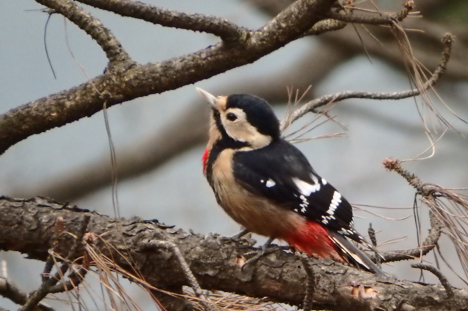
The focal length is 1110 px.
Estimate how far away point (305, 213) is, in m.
0.942
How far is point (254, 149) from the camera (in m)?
0.989
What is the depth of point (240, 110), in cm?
99.4
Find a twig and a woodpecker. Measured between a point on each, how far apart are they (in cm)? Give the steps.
Twig: at (372, 95), depth ≈ 92.2 cm
Woodpecker: at (275, 183), depth ≈ 94.8 cm
Difference in the image plane ≈ 10.9 cm
Depth difference = 94.8 - 92.2 = 2.6 cm
Distance = sqrt(difference in the image plane^2 + depth difference^2) = sqrt(10.9^2 + 2.6^2) = 11.2 cm
